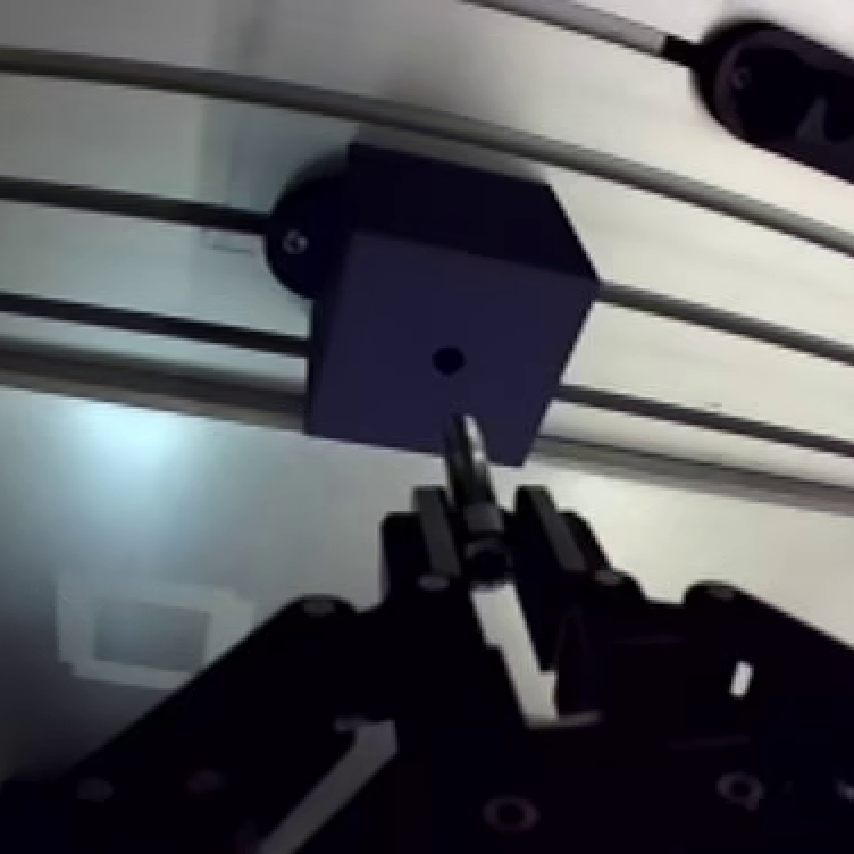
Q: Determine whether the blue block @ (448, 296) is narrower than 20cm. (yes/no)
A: yes
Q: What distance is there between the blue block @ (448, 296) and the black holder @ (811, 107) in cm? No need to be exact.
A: 14cm
